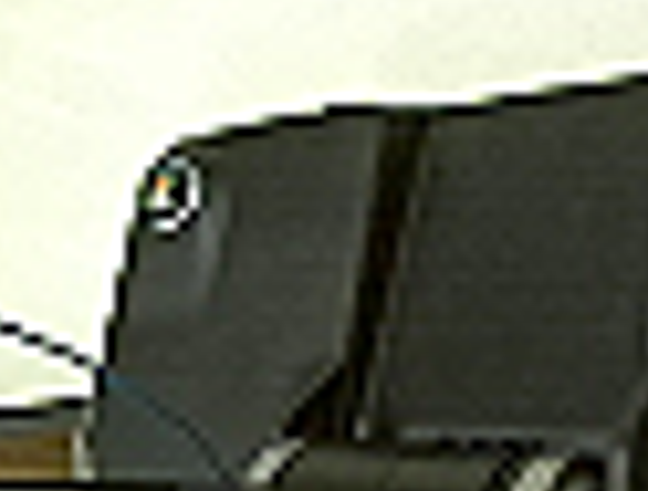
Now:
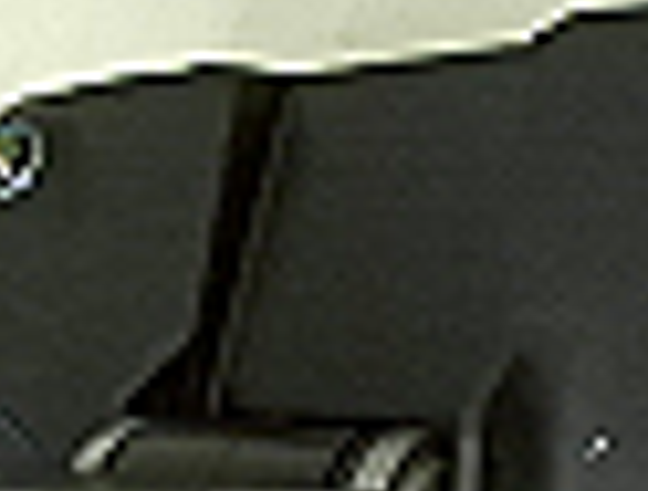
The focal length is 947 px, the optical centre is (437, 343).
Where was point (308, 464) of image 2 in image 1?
[466, 483]
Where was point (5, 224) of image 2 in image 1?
[167, 254]
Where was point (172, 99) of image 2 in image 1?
[318, 139]
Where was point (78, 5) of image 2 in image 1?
[221, 49]
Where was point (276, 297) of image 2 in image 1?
[423, 323]
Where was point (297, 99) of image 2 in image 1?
[439, 133]
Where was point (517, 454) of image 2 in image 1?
out of view
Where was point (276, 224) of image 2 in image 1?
[422, 253]
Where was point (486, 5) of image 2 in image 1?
[613, 33]
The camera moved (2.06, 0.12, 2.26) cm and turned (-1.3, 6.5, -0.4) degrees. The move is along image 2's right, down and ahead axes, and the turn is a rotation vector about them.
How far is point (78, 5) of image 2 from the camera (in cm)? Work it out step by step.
Same point in image 1: (221, 49)
Lens distortion: small
Corrected for the turn = (221, 49) rotated by (1.3, -6.5, 0.4) degrees = (105, 13)
Shift in x = 105 - 78 = 27 px
Pixels from centre = 105 - 437 = -332 px
Depth = (focal length × move right - pixels from centre × move ahead) / shift = (947 × 2.06 - (-332) × 2.26) / 27 = (1950.82 - (-750.32)) / 27 = 2701.14 / 27 = 100.0 cm
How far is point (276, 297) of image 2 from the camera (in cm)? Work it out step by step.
Same point in image 1: (423, 323)
Lens distortion: small
Corrected for the turn = (423, 323) rotated by (1.3, -6.5, 0.4) degrees = (315, 301)
Shift in x = 315 - 276 = 39 px
Pixels from centre = 315 - 437 = -122 px
Depth = (focal length × move right - pixels from centre × move ahead) / shift = (947 × 2.06 - (-122) × 2.26) / 39 = (1950.82 - (-275.72)) / 39 = 2226.54 / 39 = 57.1 cm
